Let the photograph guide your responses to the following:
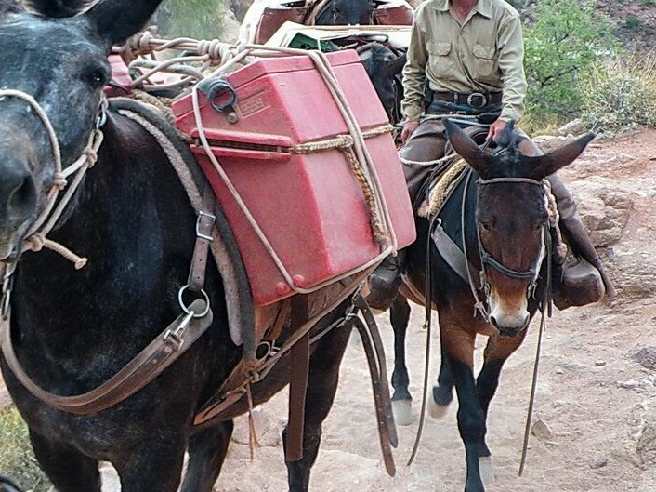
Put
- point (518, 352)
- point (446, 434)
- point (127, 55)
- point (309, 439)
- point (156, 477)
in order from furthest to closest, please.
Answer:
point (518, 352) → point (446, 434) → point (309, 439) → point (127, 55) → point (156, 477)

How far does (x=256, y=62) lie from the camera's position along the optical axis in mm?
3555

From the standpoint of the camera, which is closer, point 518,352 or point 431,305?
point 431,305

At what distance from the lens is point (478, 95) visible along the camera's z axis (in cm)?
691

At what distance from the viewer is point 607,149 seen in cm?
1453

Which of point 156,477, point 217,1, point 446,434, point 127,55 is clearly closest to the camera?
point 156,477

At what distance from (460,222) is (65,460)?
3482 mm

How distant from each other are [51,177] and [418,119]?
188 inches

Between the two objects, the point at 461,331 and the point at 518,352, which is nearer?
the point at 461,331

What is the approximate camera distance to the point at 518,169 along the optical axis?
18.9 ft

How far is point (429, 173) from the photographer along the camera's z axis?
6.77 meters

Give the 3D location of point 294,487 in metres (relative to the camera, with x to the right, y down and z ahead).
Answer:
(-0.14, 1.02, 4.52)

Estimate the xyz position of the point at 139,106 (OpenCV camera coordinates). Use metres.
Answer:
(-0.63, -0.47, 3.52)

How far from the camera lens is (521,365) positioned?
27.7 feet

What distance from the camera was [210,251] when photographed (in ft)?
11.1

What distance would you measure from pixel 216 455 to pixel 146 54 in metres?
1.56

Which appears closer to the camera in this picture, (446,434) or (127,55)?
(127,55)

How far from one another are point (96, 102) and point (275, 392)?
1759 mm

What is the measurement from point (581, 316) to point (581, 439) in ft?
8.61

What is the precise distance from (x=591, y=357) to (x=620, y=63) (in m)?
12.3

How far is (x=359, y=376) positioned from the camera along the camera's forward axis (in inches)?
314

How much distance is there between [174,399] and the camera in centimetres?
317

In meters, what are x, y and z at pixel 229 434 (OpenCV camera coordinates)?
(-0.38, 0.74, 4.16)
